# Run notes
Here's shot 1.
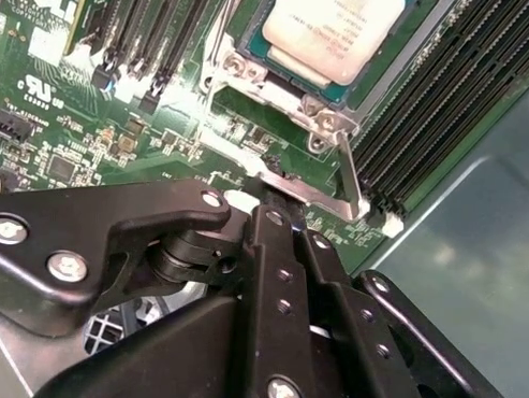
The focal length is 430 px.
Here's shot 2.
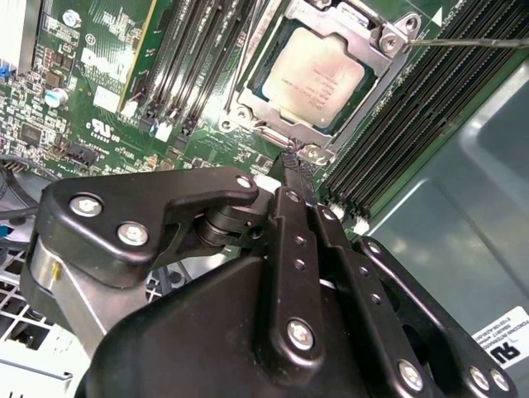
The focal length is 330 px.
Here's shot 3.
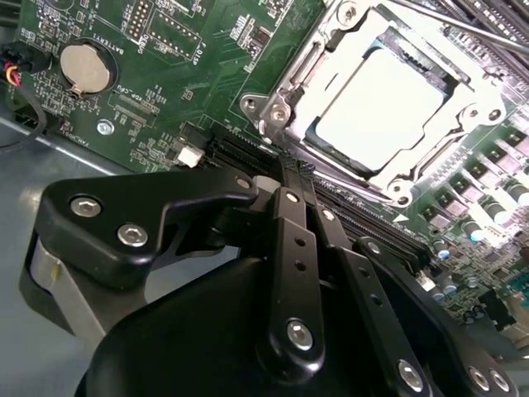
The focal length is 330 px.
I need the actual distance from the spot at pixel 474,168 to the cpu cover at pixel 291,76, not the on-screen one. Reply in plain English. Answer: It's about 4.0 in.
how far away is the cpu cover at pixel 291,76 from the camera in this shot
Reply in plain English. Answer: Maybe 5.3 in.
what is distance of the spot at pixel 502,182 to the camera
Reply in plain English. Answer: Close to 6.5 in.
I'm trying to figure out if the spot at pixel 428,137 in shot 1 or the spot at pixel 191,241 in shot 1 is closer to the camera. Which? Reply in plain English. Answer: The spot at pixel 191,241 in shot 1, it seems.
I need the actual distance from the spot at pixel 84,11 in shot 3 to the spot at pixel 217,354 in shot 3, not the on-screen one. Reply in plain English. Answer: The distance is about 5.4 in.
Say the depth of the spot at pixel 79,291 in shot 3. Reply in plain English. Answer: That's 2.6 in.
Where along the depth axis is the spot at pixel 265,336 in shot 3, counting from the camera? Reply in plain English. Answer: 2.4 in, roughly.
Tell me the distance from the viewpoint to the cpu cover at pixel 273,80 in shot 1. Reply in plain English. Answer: It's about 7.1 in away.
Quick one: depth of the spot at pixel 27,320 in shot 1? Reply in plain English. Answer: The spot at pixel 27,320 in shot 1 sits about 2.6 in away.
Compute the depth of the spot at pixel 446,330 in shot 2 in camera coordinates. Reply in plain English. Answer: The camera is 3.6 in from the spot at pixel 446,330 in shot 2.
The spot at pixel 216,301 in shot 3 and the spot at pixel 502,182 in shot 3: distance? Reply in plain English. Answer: Somewhere around 6.5 in.
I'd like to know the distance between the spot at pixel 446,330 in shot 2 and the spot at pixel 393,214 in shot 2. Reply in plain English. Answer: approx 5.1 in
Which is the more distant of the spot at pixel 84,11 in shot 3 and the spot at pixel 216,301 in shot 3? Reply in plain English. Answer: It would be the spot at pixel 84,11 in shot 3.
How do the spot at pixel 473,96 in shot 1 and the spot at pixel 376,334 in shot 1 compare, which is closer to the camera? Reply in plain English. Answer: That's the spot at pixel 376,334 in shot 1.
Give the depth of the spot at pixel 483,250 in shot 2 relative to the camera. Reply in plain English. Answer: It's roughly 5.8 in from the lens.
